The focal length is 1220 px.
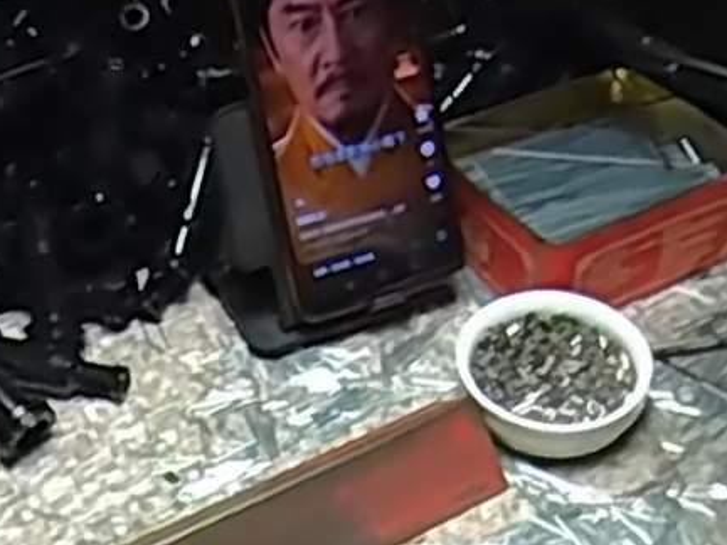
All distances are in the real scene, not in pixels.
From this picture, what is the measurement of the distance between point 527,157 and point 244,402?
184 mm

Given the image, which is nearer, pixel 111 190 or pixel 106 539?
pixel 106 539

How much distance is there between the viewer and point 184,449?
1.548 feet

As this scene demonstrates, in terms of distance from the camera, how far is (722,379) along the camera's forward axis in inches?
19.60

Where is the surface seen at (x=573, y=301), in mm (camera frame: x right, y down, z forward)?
(84, 12, 494)

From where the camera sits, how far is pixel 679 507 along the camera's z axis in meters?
0.448

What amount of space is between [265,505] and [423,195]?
0.156 metres

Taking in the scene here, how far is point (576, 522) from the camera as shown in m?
0.444

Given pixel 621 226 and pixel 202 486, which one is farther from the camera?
pixel 621 226

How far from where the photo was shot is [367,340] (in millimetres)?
520

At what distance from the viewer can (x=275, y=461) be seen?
18.44 inches

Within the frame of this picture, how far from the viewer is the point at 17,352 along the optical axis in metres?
0.498

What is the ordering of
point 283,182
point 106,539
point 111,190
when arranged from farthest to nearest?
point 111,190, point 283,182, point 106,539

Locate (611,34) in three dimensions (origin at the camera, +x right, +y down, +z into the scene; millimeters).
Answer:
(118, -113, 580)

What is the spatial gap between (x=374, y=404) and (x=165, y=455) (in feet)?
0.277

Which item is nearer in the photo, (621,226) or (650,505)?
(650,505)

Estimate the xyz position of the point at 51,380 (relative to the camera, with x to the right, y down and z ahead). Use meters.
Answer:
(-0.126, 0.044, 0.491)

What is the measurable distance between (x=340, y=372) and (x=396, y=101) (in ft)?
0.371

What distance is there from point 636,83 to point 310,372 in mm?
221

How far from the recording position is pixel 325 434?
478mm

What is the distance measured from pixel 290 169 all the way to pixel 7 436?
14.9 centimetres

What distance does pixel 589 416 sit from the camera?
18.10 inches

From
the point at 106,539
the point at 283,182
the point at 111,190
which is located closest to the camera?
the point at 106,539
